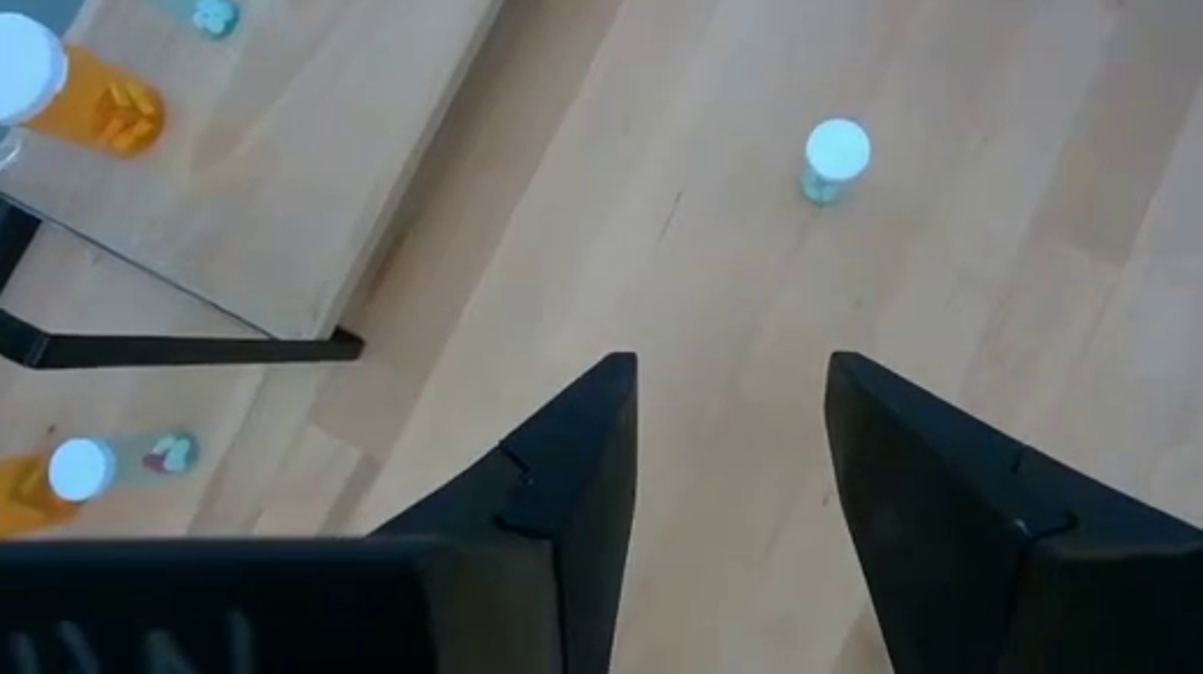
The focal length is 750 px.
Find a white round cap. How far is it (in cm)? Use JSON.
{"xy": [84, 462], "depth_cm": 32.8}
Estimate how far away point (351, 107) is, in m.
0.36
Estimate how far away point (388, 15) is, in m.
0.36
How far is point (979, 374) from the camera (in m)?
0.36
